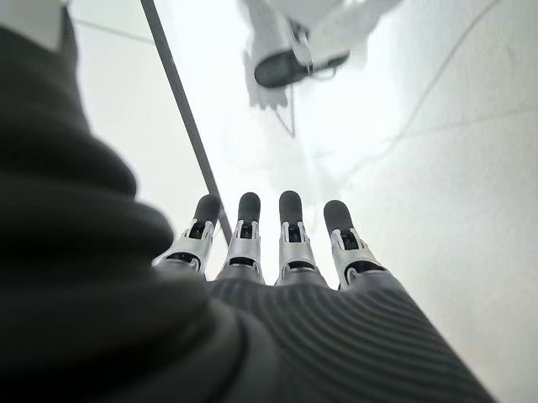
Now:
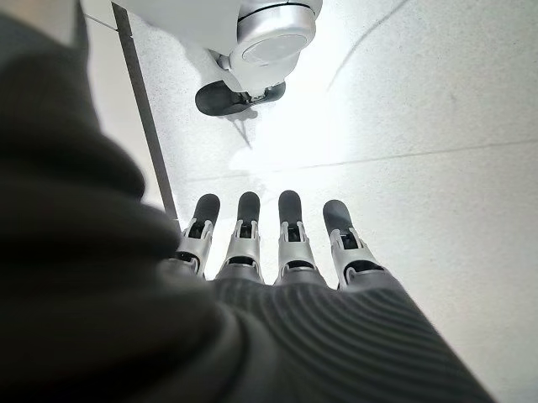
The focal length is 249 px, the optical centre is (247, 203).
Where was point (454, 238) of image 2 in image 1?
[524, 211]
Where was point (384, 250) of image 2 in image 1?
[442, 230]
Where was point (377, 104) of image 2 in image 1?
[419, 71]
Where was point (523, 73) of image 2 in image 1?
out of view
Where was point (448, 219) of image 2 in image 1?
[516, 191]
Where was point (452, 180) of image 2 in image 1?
[517, 146]
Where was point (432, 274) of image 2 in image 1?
[500, 254]
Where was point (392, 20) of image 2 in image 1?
out of view
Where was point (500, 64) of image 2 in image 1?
out of view
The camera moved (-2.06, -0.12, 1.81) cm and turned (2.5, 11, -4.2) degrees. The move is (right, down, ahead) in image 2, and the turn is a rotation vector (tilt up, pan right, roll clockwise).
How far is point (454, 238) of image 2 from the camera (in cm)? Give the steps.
In image 1: (524, 211)
Lens distortion: too large to triangulate
Depth by eye ≈ 57.1 cm
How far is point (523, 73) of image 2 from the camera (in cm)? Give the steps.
In image 1: out of view, so can't triangulate
Depth by eye ≈ 44.4 cm
